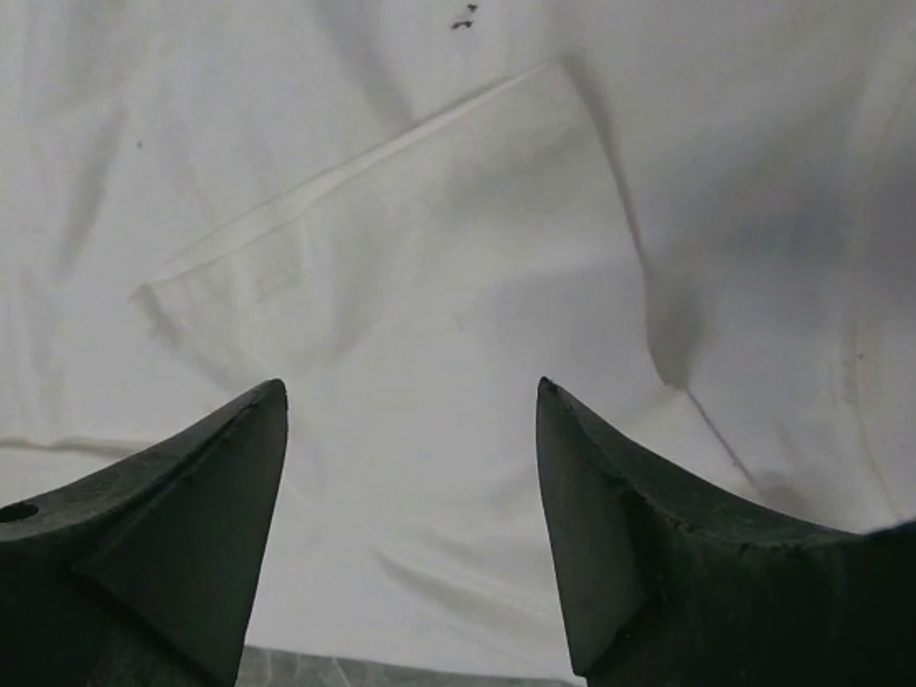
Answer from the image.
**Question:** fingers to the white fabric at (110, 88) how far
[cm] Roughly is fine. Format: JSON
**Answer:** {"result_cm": 18}

